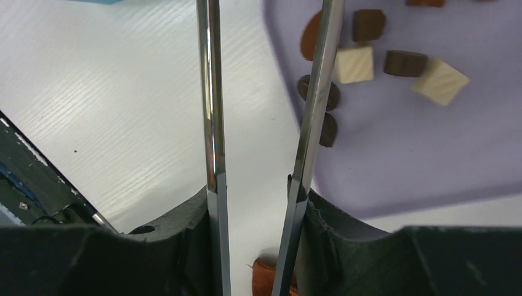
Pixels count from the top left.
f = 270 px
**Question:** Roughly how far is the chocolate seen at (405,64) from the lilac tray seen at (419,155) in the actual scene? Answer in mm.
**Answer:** 85 mm

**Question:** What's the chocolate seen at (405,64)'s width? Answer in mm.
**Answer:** 17 mm

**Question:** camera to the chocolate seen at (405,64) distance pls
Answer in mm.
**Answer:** 179 mm

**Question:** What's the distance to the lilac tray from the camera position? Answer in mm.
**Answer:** 223 mm

